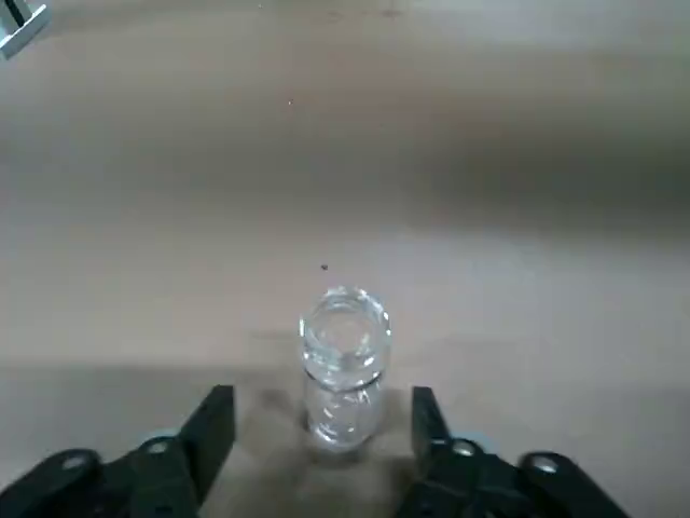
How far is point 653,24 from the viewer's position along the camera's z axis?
1.269ft

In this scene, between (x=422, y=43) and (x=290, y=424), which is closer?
(x=290, y=424)

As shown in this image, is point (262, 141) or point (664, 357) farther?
point (262, 141)

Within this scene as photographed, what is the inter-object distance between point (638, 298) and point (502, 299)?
0.067 m

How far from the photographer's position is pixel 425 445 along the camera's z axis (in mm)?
114

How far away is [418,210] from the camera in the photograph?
0.235 m

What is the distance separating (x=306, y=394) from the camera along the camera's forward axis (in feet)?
0.557

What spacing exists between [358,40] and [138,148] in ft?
0.679

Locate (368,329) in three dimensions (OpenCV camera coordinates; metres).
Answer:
(0.007, 0.022, 0.141)

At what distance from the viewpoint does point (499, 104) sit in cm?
30.2

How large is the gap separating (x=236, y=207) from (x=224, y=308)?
0.214ft

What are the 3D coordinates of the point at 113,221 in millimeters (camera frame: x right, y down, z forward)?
(-127, -23, 226)

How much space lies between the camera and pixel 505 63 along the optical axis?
0.338m

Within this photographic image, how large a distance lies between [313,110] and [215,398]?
0.220m

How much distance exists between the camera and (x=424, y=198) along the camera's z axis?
241 millimetres

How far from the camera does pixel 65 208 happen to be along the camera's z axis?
23.1 cm

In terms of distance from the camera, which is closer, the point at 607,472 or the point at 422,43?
the point at 607,472
